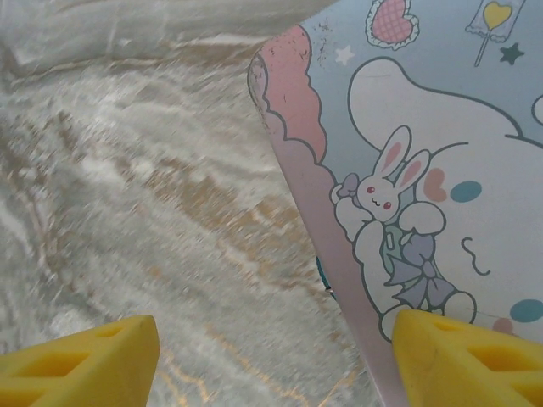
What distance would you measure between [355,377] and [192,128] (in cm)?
16.5

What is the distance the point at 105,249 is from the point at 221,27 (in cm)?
15.7

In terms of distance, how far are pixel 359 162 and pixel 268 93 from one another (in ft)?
0.125

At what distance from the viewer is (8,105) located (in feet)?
0.802

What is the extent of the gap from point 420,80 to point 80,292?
22.3 centimetres

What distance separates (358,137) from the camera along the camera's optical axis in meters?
0.100

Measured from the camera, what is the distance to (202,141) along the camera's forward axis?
19.9 centimetres

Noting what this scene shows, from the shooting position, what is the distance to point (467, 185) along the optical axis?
90 mm

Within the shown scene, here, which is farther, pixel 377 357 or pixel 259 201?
pixel 259 201

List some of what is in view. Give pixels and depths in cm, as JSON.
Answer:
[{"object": "pale blue cartoon tin", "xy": [425, 170], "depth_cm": 9.4}]

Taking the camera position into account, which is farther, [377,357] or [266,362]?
[266,362]

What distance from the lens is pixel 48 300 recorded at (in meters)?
0.216

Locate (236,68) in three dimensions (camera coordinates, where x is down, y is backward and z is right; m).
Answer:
(-0.081, -0.199, -0.022)

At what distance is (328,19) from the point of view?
0.103 meters

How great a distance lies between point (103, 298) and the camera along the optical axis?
20.6 centimetres

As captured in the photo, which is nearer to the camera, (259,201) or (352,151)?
(352,151)

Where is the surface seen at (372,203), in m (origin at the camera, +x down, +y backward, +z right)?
(0.000, -0.099, 0.030)

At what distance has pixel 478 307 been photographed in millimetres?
89
